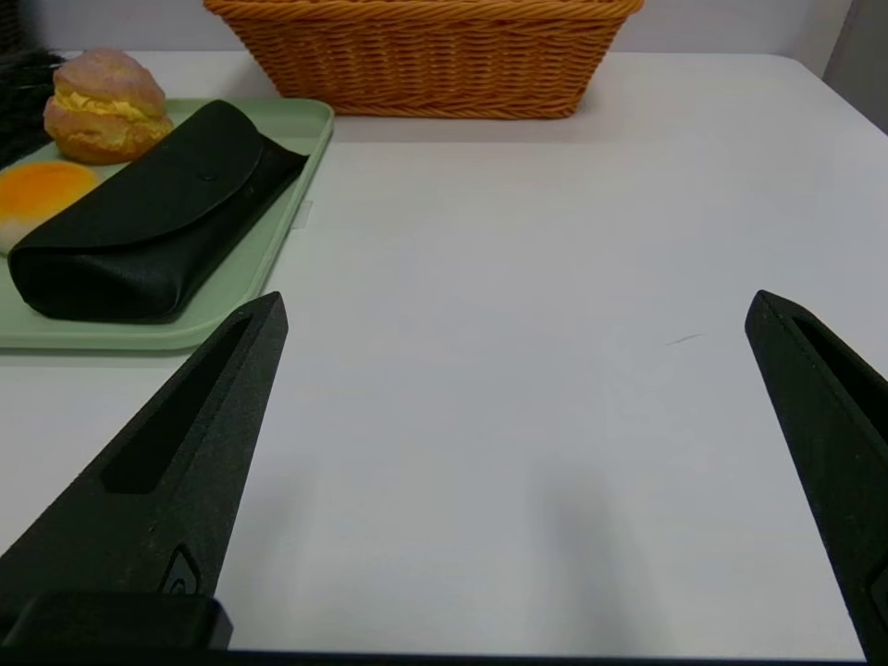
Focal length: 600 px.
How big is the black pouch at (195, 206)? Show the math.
Actual span ≈ 15.6 cm
Edge pixels: (47, 315), (279, 145)
Span in pixels = √((279 - 47)² + (315 - 145)²) = 288 px
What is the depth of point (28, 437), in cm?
22.7
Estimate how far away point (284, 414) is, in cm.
23.4
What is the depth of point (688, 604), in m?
0.179
